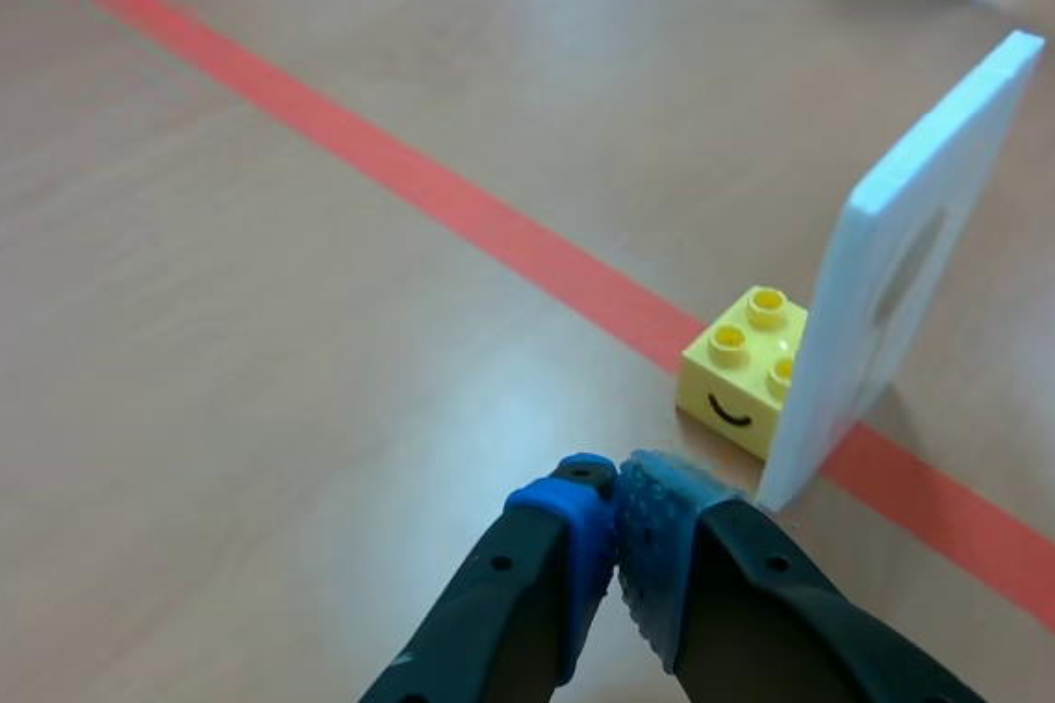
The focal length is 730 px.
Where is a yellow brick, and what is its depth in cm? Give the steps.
Pixel: (737, 366)
Opposite edges: (717, 428), (763, 287)
Size in the image = √((763 − 717)² + (428 − 287)²) = 148 px
Physical size ≈ 3.6 cm
Distance from the camera = focal length × physical size ÷ size in the image = 730 × 3.6 ÷ 148 = 17.8 cm
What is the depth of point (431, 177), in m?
0.236
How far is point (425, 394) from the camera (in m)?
0.187
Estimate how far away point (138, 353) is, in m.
0.196
